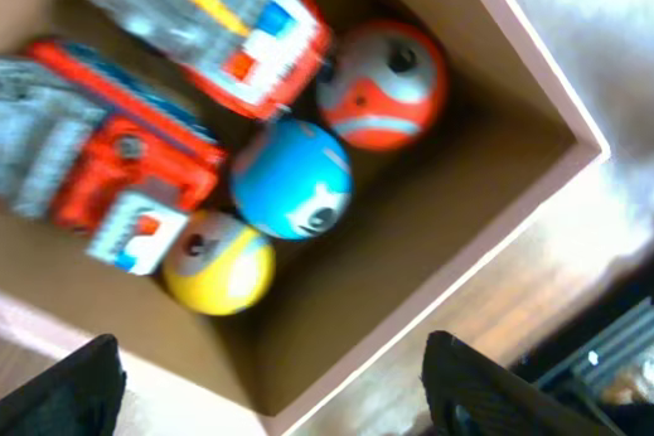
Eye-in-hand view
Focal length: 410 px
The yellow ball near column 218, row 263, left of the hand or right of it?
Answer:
left
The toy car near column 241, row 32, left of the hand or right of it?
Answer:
left
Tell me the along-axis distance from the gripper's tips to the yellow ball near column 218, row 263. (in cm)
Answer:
around 9.5 cm
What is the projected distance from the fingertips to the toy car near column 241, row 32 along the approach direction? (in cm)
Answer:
around 7.7 cm
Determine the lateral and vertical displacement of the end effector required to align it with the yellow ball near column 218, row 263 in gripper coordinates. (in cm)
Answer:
left: 2.8 cm, then down: 3.8 cm
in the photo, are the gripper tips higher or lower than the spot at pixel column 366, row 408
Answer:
higher
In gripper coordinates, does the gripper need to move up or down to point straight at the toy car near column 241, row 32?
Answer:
up
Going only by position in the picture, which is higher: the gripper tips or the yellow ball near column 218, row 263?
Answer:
the yellow ball near column 218, row 263
